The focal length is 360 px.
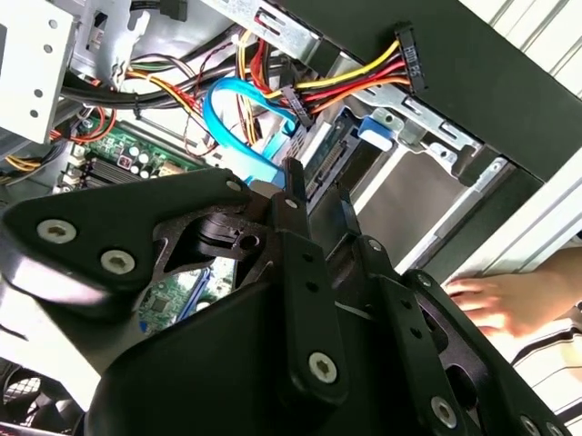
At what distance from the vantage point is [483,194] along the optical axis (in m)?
0.18

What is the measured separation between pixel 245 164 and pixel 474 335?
105mm

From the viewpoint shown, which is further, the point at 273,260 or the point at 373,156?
the point at 373,156

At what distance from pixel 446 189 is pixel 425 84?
3.54 inches

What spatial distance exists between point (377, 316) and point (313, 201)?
111 millimetres

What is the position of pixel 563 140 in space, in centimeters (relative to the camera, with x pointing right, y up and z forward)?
(12.6, 3.5, 16.4)

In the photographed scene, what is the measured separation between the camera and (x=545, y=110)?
6.17 inches

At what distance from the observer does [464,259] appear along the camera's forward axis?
198 millimetres

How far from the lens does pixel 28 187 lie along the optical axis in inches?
13.05

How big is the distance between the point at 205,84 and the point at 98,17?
7.7 cm

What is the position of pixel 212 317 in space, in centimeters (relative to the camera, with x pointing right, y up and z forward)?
(-1.6, -2.1, 7.4)

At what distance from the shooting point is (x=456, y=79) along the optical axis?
0.15m

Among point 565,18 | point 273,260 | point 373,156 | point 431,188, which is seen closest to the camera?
point 273,260

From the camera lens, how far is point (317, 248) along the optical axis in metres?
0.10

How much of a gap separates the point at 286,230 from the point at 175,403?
0.191 feet

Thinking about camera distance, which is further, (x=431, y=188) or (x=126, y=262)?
(x=431, y=188)

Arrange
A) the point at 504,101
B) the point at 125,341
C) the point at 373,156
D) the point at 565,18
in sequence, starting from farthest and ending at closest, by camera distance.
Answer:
the point at 565,18
the point at 373,156
the point at 504,101
the point at 125,341

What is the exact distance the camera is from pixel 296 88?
5.68 inches

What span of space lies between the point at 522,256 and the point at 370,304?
421 mm

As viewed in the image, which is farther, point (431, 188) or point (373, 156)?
point (431, 188)

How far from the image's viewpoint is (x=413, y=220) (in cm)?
22.9

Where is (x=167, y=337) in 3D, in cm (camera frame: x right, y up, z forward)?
(-2.2, -2.2, 6.5)

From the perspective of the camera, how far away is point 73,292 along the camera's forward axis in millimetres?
63
